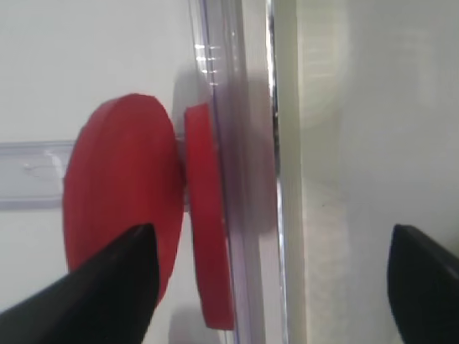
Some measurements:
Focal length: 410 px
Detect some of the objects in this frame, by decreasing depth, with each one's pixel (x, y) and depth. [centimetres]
red disc: [123, 172]; 13.0 cm
red disc: [204, 180]; 11.5 cm

